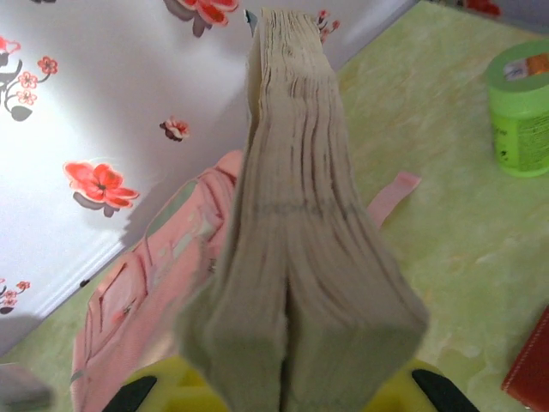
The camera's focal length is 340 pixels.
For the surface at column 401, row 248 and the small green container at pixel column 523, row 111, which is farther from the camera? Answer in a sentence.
Measured from the camera, the farther of the surface at column 401, row 248 and the small green container at pixel column 523, row 111 is the surface at column 401, row 248.
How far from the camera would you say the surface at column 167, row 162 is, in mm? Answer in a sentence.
The camera is separated from the surface at column 167, row 162 by 554 millimetres.
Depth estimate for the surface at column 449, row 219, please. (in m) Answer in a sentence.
From the viewpoint of this photo, the surface at column 449, row 219 is 0.316 metres away.
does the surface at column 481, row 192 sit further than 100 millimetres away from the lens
Yep.
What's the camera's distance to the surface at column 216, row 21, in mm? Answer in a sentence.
Along the camera's viewing axis, the surface at column 216, row 21 is 452 millimetres out.
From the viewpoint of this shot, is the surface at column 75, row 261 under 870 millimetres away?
Yep.
